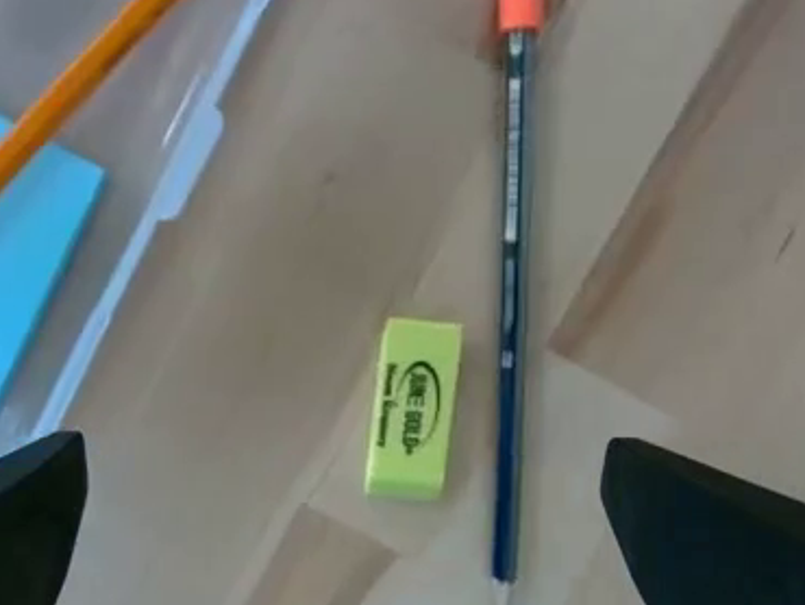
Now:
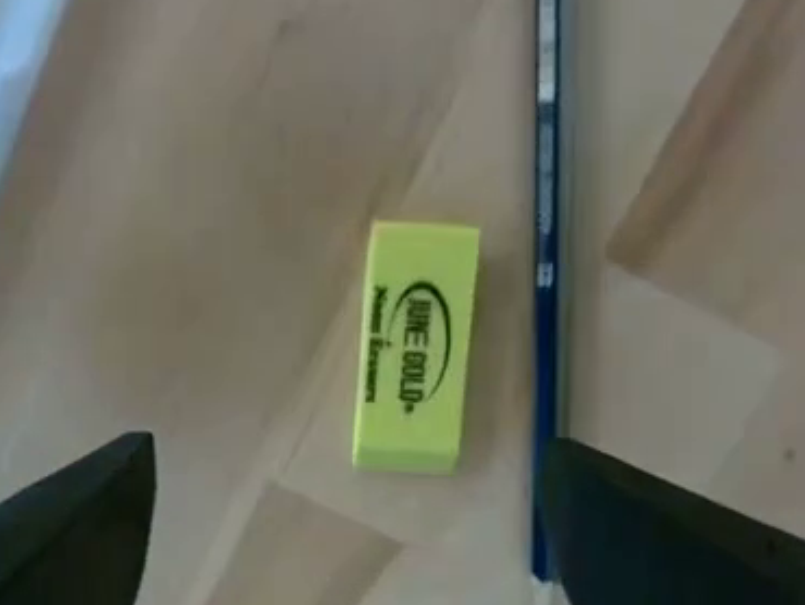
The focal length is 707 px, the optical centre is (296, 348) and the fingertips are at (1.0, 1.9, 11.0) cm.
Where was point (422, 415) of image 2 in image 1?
[417, 457]
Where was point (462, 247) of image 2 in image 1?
[449, 338]
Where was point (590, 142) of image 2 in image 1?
[539, 270]
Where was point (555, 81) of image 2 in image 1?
[517, 228]
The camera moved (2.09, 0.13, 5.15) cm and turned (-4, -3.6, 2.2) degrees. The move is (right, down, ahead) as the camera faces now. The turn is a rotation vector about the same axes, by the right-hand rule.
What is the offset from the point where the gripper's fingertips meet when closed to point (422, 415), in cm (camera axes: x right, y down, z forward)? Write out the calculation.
In image 1: (417, 457)
Lens distortion: small
With the camera's turn undone = (417, 457) rotated by (4, 3.6, -2.2) degrees = (465, 402)
Disparity in x = 465 − 422 = 43 px
Pixels from centre = 465 − 296 = 169 px
Depth = (focal length × move right − pixels from centre × move ahead) ÷ disparity = (707 × 2.09 − 169 × 5.15) ÷ 43 = (1477.63 − 870.35) ÷ 43 = 607.28 ÷ 43 = 14.1 cm
Right of the camera = (x − centre x) × depth ÷ focal length = (422 − 296) × 14.1 ÷ 707 = 2.5 cm
Down from the camera = (y − centre y) × depth ÷ focal length = (415 − 348) × 14.1 ÷ 707 = 1.3 cm
From the fingertips = (right, down, depth) − fingertips = (2.5, 1.3, 14.1) − (1.0, 1.9, 11.0) = (1.5, -0.6, 3.1) cm
If I closed now, would that point be between the fingertips? no
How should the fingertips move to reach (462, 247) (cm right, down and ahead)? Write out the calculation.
In image 1: (449, 338)
Lens distortion: small
With the camera's turn undone = (449, 338) rotated by (4, 3.6, -2.2) degrees = (495, 281)
Disparity in y = 281 − 247 = 34 px
Pixels from centre = 281 − 348 = -67 px
Depth = (focal length × move down − pixels from centre × move ahead) ÷ disparity = (707 × 0.13 − (-67) × 5.15) ÷ 34 = (91.91 − (-345.05)) ÷ 34 = 436.96 ÷ 34 = 12.9 cm
Right of the camera = (x − centre x) × depth ÷ focal length = (462 − 296) × 12.9 ÷ 707 = 3.0 cm
Down from the camera = (y − centre y) × depth ÷ focal length = (247 − 348) × 12.9 ÷ 707 = -1.8 cm
From the fingertips = (right, down, depth) − fingertips = (3.0, -1.8, 12.9) − (1.0, 1.9, 11.0) = (2.0, -3.7, 1.9) cm
If I closed now, would that point be between the fingertips? no
